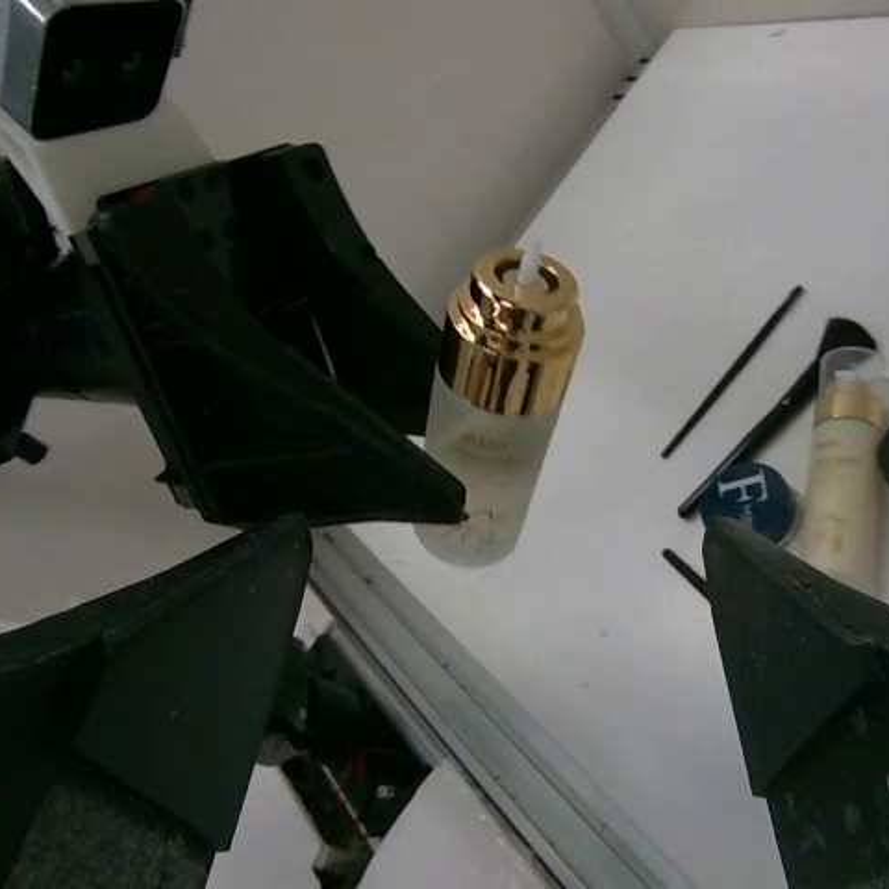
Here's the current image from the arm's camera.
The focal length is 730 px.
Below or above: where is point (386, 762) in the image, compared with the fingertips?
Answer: Below
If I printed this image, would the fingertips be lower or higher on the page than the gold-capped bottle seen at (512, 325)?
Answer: Lower
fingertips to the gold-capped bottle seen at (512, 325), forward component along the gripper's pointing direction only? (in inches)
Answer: 2.0
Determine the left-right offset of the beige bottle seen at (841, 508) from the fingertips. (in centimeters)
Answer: 19.4 to the right
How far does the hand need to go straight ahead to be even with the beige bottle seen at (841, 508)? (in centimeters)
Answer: 17.3
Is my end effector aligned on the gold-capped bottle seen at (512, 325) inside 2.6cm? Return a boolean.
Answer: True
